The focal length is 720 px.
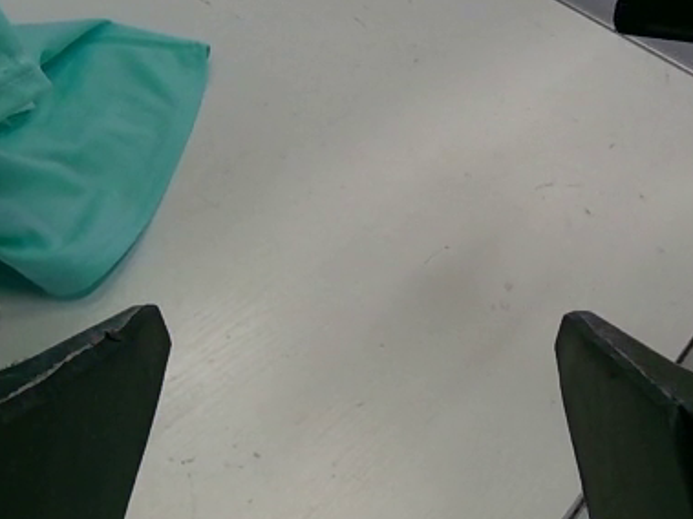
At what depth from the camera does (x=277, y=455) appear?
37.0 centimetres

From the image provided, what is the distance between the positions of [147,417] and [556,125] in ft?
1.607

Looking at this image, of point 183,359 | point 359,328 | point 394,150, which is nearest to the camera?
point 183,359

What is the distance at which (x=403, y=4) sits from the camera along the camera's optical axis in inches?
25.61

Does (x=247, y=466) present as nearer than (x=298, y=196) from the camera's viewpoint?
Yes

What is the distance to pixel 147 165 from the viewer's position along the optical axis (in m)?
0.482

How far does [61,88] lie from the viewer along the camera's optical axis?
0.514 m

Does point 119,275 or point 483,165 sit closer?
point 119,275

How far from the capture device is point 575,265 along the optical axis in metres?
0.474

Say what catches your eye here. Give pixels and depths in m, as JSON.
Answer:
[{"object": "hanging clothes", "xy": [88, 165], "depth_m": 0.469}]

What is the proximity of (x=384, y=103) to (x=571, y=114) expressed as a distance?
0.511 feet

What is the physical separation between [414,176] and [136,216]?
0.190 metres

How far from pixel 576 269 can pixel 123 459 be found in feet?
1.286

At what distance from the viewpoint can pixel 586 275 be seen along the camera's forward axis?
470 mm

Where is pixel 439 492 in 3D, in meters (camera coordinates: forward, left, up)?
(0.366, -0.048, -0.119)

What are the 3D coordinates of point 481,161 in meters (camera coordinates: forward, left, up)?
(0.528, -0.101, 0.073)

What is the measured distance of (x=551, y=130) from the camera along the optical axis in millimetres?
560

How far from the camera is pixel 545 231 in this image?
49.1 centimetres
